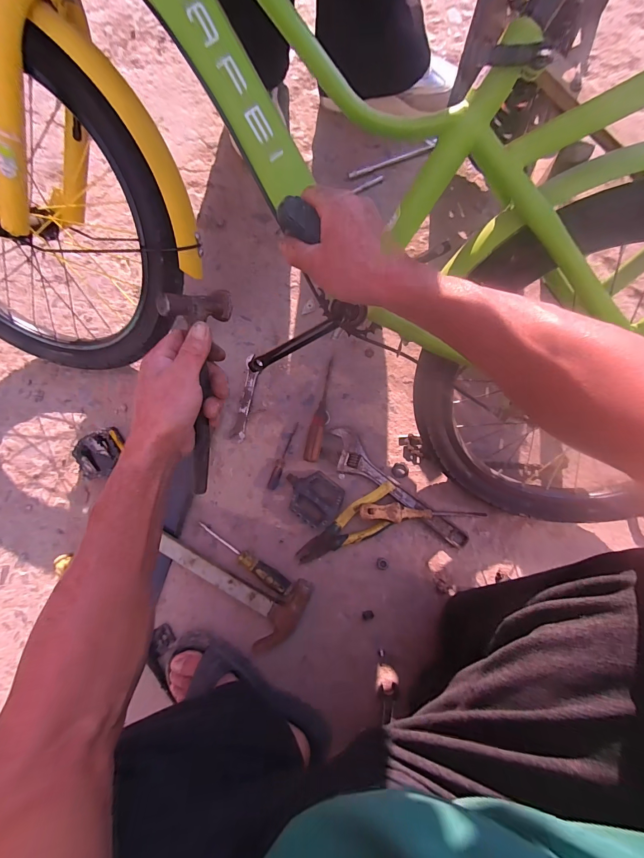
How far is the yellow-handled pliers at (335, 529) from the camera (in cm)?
56.0
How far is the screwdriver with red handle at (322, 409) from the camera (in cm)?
59.0
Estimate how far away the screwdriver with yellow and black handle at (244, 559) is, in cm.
56.1
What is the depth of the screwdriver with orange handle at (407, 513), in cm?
55.8
